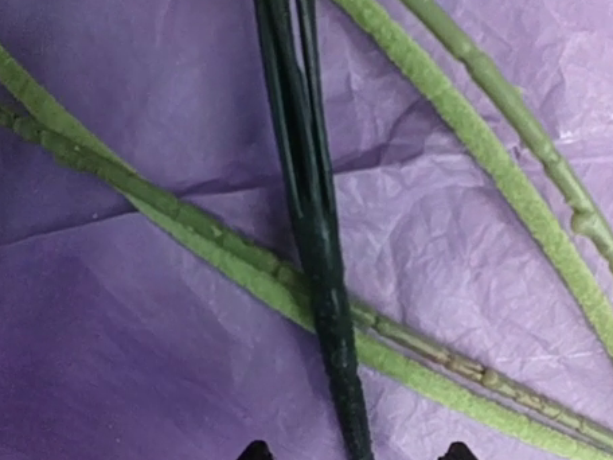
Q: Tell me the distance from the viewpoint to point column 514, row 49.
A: The camera is 9.6 cm from point column 514, row 49.
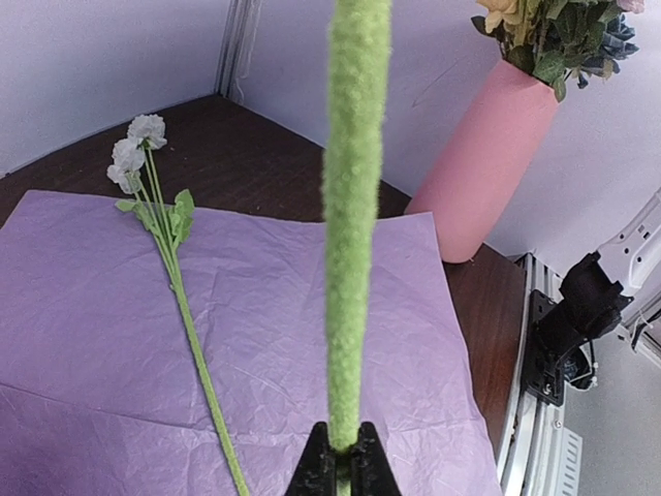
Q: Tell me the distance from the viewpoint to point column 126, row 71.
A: The camera is 45.1 cm from point column 126, row 71.
